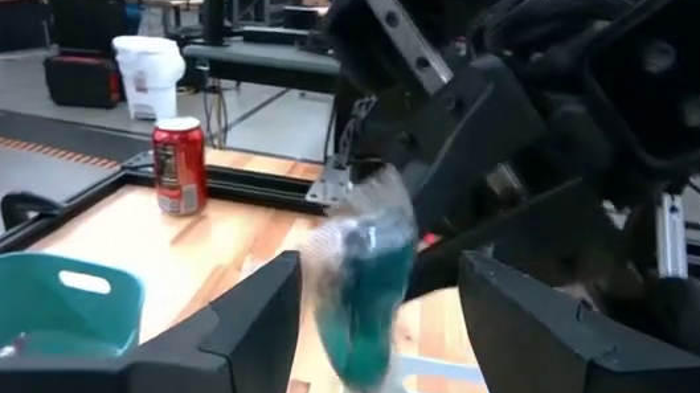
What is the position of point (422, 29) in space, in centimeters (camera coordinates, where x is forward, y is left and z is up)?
(15.5, -2.6, 6.1)

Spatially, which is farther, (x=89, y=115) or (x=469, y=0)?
(x=89, y=115)

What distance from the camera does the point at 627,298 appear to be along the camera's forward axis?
0.478 ft

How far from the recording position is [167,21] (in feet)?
12.25

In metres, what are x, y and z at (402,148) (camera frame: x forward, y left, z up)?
(0.153, -0.019, 0.017)

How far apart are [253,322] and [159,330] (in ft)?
1.23

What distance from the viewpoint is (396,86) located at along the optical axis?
177 mm

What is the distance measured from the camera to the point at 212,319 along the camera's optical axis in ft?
0.22

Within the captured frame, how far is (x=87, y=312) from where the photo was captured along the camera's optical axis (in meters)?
0.35

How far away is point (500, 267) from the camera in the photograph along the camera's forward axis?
0.09m

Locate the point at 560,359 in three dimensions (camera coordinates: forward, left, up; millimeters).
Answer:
(66, -32, -25)

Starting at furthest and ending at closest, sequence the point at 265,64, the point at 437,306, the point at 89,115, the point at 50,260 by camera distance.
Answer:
the point at 89,115, the point at 265,64, the point at 437,306, the point at 50,260

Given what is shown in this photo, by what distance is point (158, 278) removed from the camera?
455 millimetres

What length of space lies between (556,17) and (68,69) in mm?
4176

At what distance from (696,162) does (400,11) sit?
0.10 metres

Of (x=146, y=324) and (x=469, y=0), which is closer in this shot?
(x=469, y=0)

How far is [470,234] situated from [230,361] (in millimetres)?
85

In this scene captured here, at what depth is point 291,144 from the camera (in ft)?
10.33

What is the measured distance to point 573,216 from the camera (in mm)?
124

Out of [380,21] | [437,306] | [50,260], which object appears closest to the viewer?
[380,21]

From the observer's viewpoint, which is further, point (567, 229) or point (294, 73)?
point (294, 73)
